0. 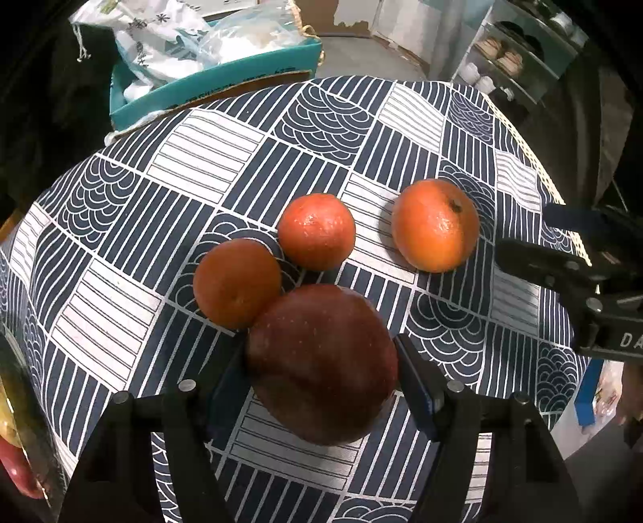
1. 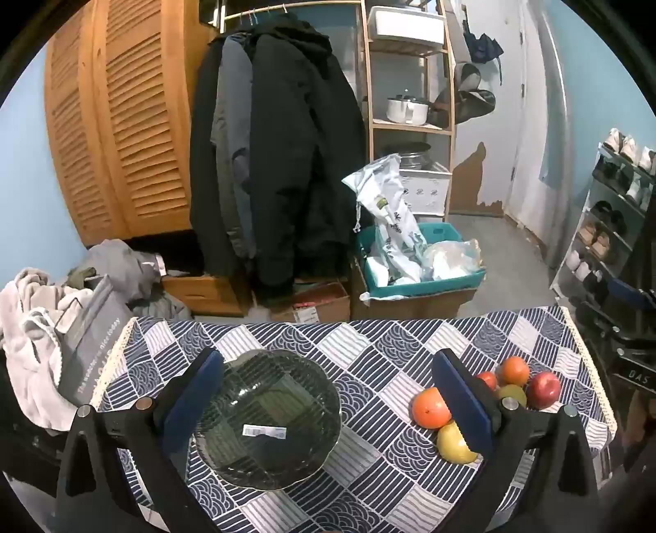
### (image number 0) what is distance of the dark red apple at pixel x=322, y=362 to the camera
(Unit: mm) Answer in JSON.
{"answer_mm": 81}

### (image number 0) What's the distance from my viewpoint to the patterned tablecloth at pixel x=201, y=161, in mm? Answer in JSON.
{"answer_mm": 158}

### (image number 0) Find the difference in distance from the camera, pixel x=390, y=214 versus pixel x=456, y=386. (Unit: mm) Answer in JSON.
{"answer_mm": 108}

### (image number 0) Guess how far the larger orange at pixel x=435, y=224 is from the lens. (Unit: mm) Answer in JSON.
{"answer_mm": 128}

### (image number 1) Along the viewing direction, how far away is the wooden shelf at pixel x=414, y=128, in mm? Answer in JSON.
{"answer_mm": 681}

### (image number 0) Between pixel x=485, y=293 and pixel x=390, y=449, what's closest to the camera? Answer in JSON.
{"answer": "pixel x=390, y=449"}

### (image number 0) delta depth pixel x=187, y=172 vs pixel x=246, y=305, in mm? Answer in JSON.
{"answer_mm": 46}

